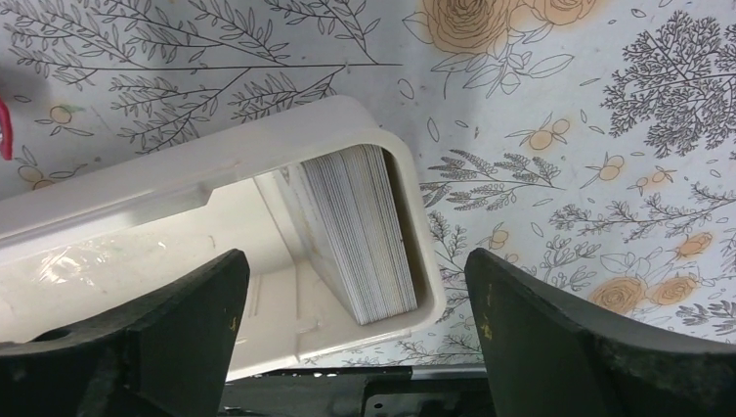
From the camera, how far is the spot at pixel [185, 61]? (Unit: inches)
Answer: 6.8
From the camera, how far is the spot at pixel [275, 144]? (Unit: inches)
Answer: 5.8
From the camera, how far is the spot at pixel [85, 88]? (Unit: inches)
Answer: 6.8
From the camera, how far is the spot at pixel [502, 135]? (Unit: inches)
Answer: 8.2
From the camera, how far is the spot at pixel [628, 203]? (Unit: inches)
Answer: 9.4
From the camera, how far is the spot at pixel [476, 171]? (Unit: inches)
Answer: 8.6
